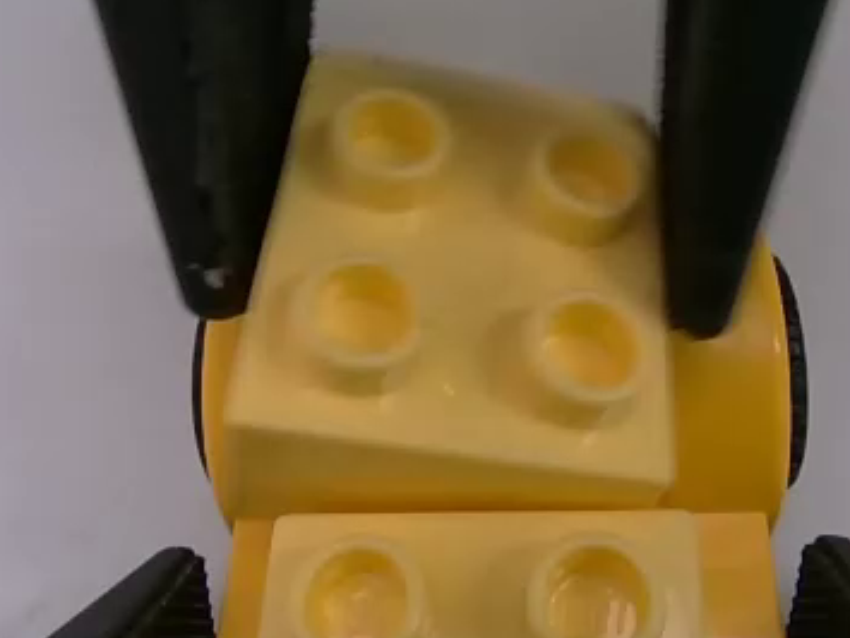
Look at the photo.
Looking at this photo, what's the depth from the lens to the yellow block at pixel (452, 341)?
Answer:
7.1 cm
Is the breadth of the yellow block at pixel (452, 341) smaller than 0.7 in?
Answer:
no
